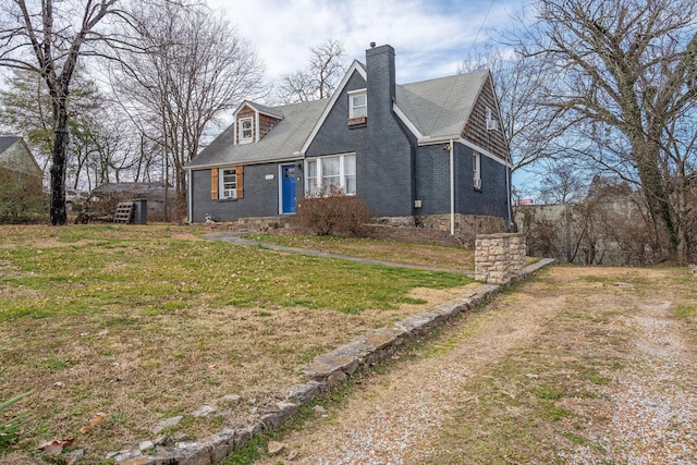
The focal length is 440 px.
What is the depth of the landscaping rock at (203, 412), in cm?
286.5
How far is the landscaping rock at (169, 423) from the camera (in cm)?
268.4
